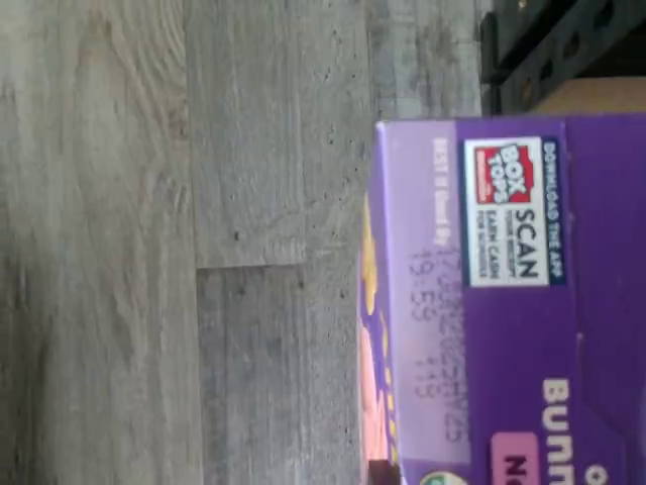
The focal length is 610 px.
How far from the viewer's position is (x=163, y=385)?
18.17 inches

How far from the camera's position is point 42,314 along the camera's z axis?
463 mm

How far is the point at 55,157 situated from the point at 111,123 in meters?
0.050

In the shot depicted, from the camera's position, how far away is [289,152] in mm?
472

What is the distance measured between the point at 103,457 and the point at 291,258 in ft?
0.668

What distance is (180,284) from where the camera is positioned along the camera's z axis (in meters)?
0.466

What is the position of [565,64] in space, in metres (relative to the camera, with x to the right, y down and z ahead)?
(0.123, -0.099, 0.321)

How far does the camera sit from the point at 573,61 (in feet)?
1.020

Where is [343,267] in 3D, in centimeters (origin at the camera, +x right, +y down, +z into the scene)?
(0.9, 1.1, 46.9)

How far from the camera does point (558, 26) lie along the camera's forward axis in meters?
0.326

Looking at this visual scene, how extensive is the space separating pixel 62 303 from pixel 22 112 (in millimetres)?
149

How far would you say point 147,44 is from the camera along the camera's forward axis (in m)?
0.474

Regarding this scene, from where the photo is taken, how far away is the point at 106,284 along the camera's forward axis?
46.5 centimetres

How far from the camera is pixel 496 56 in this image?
44.7cm

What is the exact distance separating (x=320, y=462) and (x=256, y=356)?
0.305ft

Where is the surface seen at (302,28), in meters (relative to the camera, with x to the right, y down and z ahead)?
(-0.023, -0.175, 0.477)

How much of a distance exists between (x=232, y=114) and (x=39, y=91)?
0.486ft

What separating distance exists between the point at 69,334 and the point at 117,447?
0.092 m
